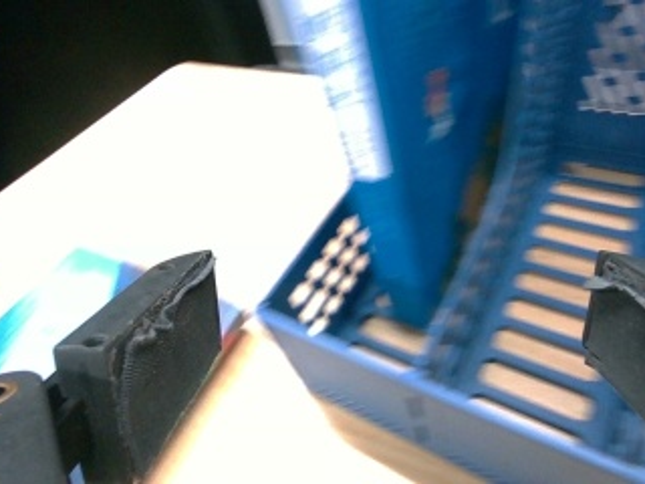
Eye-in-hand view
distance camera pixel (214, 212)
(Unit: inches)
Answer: about 16.2 in
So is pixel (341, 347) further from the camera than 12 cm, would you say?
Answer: yes
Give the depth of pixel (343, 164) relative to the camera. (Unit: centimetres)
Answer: about 19.7 cm
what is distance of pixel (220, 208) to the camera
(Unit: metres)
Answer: about 0.413 m
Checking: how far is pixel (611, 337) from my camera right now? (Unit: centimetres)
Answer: about 7.6 cm
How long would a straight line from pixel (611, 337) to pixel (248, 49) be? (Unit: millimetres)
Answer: about 1670 mm
